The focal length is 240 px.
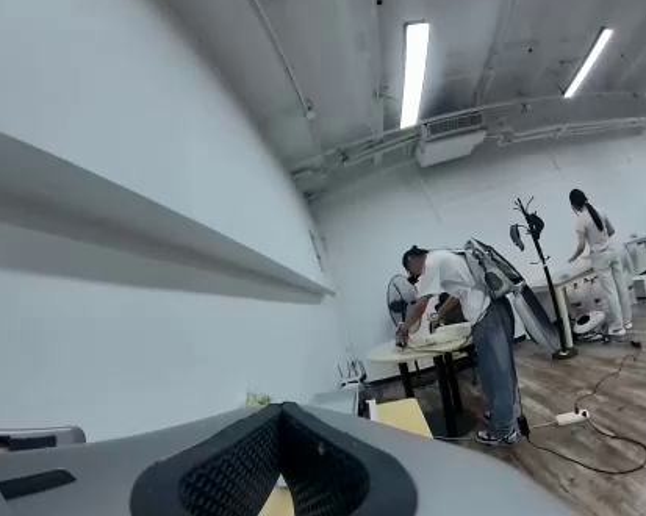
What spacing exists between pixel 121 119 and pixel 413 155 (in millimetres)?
3938

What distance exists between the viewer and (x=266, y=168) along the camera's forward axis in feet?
5.937

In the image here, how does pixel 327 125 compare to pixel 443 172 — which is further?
pixel 443 172

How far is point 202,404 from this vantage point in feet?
1.803

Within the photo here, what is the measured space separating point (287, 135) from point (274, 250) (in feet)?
5.885

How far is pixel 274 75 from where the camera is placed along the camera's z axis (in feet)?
5.751

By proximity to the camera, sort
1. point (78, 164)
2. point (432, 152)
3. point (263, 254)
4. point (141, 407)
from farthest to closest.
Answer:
point (432, 152)
point (263, 254)
point (141, 407)
point (78, 164)

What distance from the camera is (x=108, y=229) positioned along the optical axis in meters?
0.437

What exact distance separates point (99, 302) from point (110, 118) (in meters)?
0.419

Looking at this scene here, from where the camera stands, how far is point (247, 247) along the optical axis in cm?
89.2

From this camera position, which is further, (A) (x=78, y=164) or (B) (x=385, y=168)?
(B) (x=385, y=168)

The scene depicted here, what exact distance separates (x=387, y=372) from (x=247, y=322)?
2.803 meters

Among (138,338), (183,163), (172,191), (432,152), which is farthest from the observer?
(432,152)

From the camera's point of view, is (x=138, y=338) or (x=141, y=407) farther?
(x=138, y=338)

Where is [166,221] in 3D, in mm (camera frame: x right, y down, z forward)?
(-402, -107, 534)

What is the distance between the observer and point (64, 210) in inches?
12.66

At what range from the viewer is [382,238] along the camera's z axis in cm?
355.1

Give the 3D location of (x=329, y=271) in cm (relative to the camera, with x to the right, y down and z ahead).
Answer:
(9.4, 19.0, 344.3)

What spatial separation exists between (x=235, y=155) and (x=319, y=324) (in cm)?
176.7

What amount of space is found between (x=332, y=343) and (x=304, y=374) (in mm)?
1164

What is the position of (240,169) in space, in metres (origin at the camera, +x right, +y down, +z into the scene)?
(-0.411, -0.466, 1.146)

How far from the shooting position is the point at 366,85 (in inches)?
88.33

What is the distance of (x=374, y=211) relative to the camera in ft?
11.974
